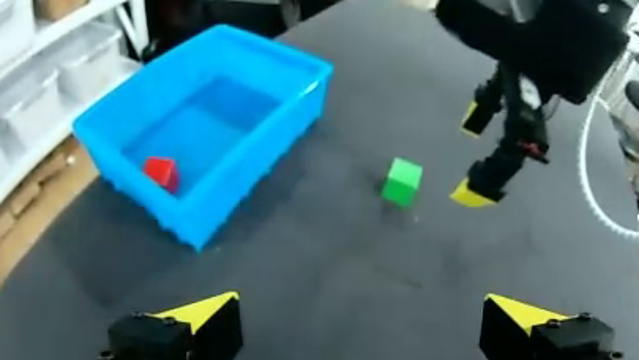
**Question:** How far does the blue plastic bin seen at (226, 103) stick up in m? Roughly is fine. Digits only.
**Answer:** 0.07

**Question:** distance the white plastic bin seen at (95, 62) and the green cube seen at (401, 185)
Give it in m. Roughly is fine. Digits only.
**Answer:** 1.39

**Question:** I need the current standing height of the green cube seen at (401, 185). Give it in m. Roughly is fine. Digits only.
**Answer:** 0.03

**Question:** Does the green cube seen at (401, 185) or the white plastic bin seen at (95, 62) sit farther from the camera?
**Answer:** white plastic bin

